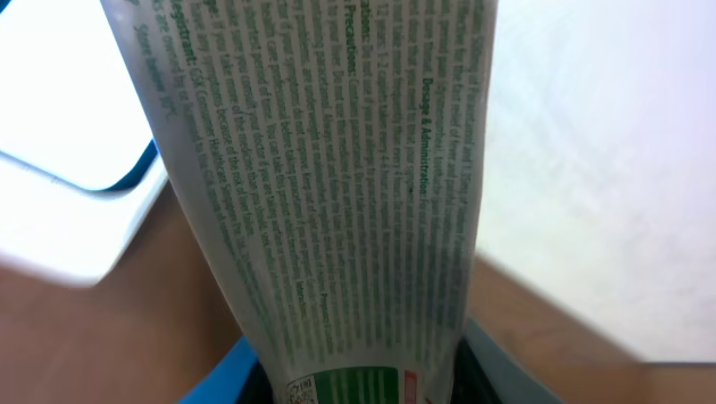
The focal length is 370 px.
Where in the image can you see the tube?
[338, 190]

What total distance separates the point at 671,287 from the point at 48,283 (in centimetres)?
51.7

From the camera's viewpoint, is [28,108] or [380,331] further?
[28,108]

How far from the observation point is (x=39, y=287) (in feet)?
0.569

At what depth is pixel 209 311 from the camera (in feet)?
0.703

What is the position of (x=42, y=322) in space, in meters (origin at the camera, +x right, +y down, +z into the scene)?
(-0.147, 0.056, 0.170)

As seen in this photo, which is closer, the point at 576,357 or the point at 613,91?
the point at 613,91

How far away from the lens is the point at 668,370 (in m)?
0.583

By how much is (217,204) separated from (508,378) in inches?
2.17

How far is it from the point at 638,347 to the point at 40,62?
30.48 inches

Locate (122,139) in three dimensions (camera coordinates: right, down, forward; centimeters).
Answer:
(-13.7, -3.6, 21.1)

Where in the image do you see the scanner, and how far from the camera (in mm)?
(64, 225), 186 mm

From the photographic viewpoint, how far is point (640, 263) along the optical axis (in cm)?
35.2

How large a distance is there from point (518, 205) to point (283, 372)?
0.285 m

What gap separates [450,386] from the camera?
0.075m

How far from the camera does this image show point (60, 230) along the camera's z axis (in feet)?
0.605

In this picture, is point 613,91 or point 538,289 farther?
point 538,289

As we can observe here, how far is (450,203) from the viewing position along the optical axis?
2.50 inches

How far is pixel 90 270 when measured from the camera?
0.187 metres
